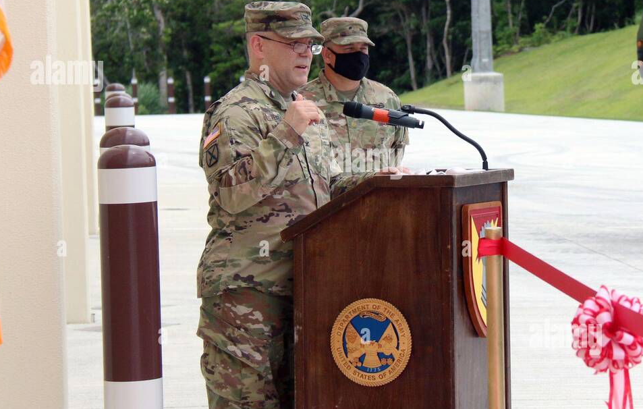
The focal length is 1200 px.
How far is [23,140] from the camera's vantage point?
4.27 m

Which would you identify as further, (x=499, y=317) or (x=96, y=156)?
(x=96, y=156)

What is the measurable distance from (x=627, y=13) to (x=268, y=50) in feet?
138

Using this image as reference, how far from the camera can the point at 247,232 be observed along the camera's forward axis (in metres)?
3.77

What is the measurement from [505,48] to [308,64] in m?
42.3

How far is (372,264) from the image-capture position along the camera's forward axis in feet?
10.7

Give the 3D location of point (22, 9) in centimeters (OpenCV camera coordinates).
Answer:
(-107, -70, 432)

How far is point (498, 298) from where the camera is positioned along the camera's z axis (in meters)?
3.22

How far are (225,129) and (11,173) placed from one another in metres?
0.98

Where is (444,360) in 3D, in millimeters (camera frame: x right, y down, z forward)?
(331, 419, 3197)

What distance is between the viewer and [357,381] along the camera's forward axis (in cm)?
329

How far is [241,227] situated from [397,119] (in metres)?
0.62

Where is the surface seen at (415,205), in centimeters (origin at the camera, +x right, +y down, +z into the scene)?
(25, 0, 321)

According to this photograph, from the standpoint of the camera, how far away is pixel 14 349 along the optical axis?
4228mm

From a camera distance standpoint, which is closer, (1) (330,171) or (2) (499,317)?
(2) (499,317)

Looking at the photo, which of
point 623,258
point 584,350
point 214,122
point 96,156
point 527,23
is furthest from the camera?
point 527,23

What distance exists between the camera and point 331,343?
3.31 m

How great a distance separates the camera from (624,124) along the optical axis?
2577cm

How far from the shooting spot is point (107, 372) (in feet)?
11.0

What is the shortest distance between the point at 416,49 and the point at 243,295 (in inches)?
1896

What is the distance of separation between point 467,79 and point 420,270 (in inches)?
1161

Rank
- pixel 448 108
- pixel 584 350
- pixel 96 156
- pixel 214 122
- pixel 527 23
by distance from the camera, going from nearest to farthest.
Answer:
pixel 584 350 < pixel 214 122 < pixel 96 156 < pixel 448 108 < pixel 527 23

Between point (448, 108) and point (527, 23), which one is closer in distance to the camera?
point (448, 108)
